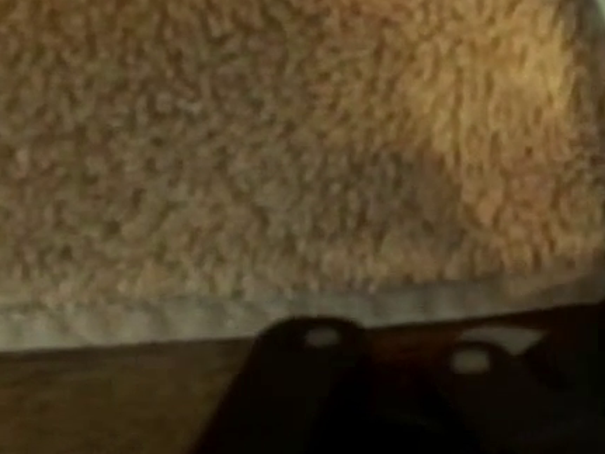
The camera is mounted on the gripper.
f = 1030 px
What's the as-the-crow-flies distance from the spot at pixel (327, 290) to the spot at pixel (522, 73)?
(A) 1.6 inches
(B) 0.2 inches
(C) 0.8 inches
(D) 0.4 inches
A
what is distance of the spot at pixel (327, 290) to the camera
(A) 12.1 inches
(B) 5.8 inches
B
Let me know the depth of the spot at pixel (239, 232).
(A) 9.7 inches
(B) 3.4 inches
(C) 5.8 inches
(D) 2.0 inches
C
